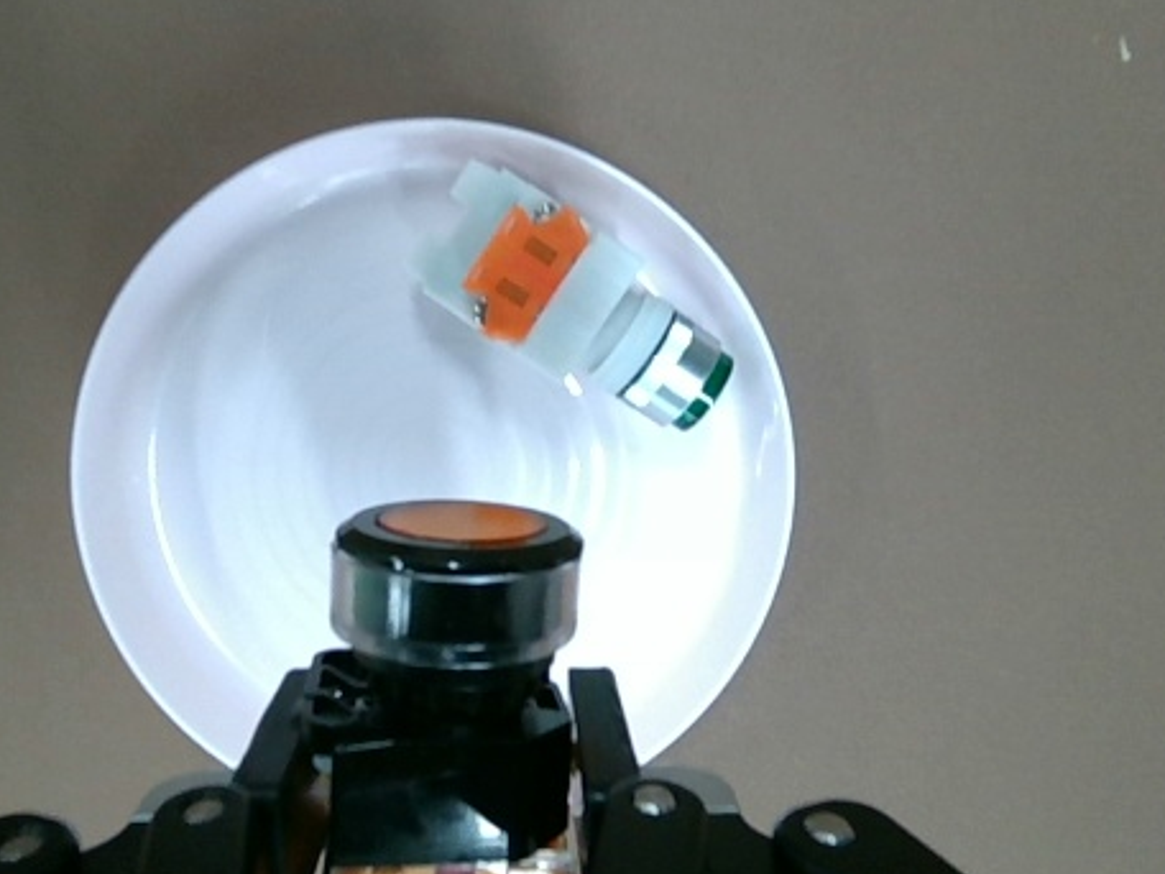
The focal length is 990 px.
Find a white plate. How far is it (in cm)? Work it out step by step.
Location: (279, 387)
Edges: (75, 442), (790, 437)
Apparent size = sqrt((790 - 75)^2 + (442 - 437)^2) = 715 px
Actual size ≈ 18.3 cm
Depth = focal length * actual size / apparent size = 990 * 18.3 / 715 = 25.3 cm
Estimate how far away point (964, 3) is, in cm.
26.1
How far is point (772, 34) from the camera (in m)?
0.260
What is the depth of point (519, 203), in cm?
24.1
